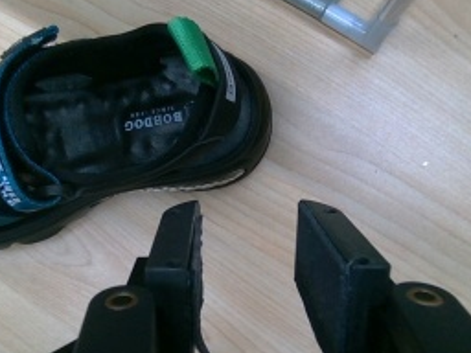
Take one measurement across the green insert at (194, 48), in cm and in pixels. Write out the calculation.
Real size ≈ 2.4 cm
Endpoints: (178, 17), (214, 86)
Size in pixels = sqrt((214 - 178)^2 + (86 - 17)^2) = 78 px
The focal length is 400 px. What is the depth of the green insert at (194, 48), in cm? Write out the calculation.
Depth = focal length * real size / size in pixels = 400 * 2.4 / 78 = 12.3 cm
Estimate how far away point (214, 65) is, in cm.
12.8
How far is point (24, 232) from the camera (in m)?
0.195
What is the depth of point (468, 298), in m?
0.209
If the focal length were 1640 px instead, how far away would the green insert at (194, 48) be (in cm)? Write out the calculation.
Depth = focal length * real size / size in pixels = 1640 * 2.4 / 78 = 50.5 cm
